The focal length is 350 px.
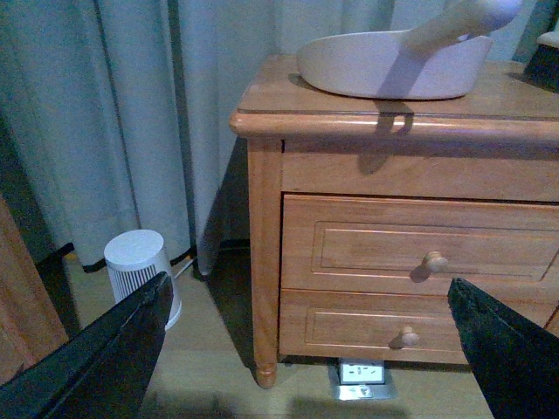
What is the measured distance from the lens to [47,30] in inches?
21.57

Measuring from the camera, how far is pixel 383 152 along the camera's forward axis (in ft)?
1.157

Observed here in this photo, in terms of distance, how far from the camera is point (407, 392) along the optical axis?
0.613 m

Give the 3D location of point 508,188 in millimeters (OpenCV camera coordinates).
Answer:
(245, -27, 369)

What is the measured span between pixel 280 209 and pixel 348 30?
38.9 cm

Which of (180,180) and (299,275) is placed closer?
(299,275)

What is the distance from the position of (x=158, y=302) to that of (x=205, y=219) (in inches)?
26.62

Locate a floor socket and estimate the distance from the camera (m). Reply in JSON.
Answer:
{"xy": [361, 378], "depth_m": 0.606}

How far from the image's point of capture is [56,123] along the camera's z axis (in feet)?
2.025

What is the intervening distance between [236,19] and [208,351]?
620 mm

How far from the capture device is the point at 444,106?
351 mm

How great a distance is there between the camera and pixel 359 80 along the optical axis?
368 mm

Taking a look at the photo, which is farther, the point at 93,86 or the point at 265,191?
the point at 93,86

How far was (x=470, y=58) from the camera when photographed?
354 mm

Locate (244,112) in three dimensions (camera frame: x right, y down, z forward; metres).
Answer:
(-0.033, -0.098, 0.334)

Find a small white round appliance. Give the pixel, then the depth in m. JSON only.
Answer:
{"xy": [139, 266], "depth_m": 0.629}

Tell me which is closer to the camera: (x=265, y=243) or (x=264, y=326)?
(x=265, y=243)

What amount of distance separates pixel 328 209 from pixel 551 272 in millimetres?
291

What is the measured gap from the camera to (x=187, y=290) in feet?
2.695
